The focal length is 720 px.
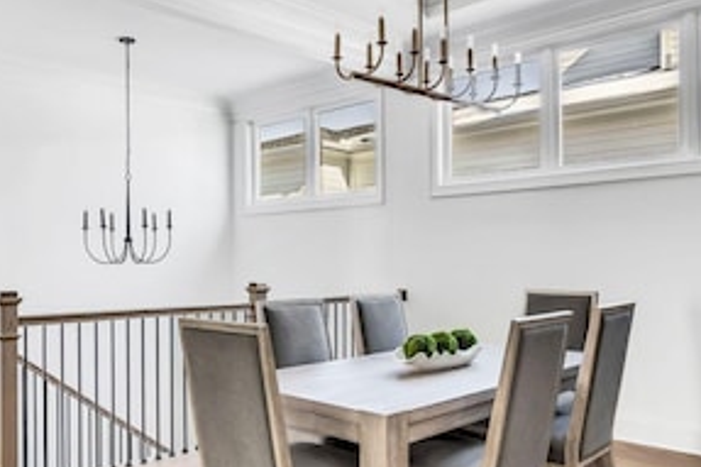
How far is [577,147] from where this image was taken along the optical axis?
15.6ft

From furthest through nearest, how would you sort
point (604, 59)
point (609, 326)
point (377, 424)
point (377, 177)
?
point (377, 177) > point (604, 59) > point (609, 326) > point (377, 424)

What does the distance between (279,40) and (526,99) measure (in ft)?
5.53

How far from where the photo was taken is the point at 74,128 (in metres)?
5.92

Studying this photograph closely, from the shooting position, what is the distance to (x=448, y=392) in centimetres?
245

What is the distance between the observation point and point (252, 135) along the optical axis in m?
7.17

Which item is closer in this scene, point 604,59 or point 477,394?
point 477,394

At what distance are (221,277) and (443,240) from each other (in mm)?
2676

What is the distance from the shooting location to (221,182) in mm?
7116

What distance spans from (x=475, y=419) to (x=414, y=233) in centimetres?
305

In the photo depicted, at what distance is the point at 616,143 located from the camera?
4581 mm

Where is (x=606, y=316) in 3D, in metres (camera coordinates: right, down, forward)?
(0.95, 0.32, 2.77)

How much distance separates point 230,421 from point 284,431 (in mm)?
208

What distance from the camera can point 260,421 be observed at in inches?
82.0

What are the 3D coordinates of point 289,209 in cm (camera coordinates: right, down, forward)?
(-58, -21, 661)

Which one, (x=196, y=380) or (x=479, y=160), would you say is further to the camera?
(x=479, y=160)

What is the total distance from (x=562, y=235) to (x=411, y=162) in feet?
4.46

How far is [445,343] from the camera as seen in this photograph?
295 centimetres

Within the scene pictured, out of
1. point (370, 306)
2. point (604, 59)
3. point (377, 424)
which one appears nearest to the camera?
point (377, 424)

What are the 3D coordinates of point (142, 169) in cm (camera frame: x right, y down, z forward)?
(-189, -56, 643)

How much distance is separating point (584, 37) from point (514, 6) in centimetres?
48

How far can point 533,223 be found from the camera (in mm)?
4827

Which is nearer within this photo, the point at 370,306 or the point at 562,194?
the point at 370,306
